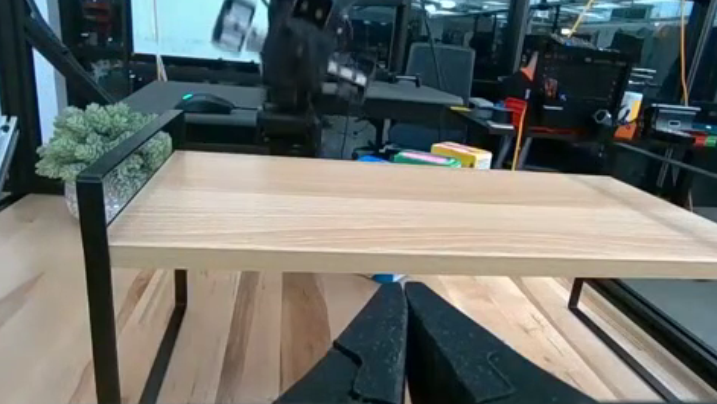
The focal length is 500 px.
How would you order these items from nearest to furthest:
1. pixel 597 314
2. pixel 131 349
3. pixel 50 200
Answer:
pixel 131 349 → pixel 597 314 → pixel 50 200

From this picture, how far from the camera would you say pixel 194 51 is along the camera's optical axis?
324.8 cm

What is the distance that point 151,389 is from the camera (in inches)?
13.54

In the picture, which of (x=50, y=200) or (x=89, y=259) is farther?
(x=50, y=200)

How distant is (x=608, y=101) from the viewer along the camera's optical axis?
2058 millimetres

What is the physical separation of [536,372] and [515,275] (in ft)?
0.685

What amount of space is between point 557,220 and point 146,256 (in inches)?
9.87

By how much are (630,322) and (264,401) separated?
15.36 inches

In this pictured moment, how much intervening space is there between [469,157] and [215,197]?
1.425 feet

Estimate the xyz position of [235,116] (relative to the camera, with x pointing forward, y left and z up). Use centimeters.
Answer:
(108.7, 27.0, 18.6)

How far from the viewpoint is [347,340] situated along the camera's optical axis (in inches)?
2.95

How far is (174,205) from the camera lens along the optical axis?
0.284 metres

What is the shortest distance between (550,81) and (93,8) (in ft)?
9.844

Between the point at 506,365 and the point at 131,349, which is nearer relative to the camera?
the point at 506,365

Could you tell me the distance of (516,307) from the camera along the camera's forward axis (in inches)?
20.50

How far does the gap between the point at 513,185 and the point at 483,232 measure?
130mm

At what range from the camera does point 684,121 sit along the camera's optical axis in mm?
2769

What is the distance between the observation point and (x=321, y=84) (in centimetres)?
58.7

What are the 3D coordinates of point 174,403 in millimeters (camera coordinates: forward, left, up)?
(336, 128, -139)

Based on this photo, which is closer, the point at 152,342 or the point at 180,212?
the point at 180,212

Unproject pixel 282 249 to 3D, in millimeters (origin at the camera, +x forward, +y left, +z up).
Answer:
(241, 37, -23)

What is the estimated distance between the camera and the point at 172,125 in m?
0.385

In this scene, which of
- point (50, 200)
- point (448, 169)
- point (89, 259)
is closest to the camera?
point (89, 259)
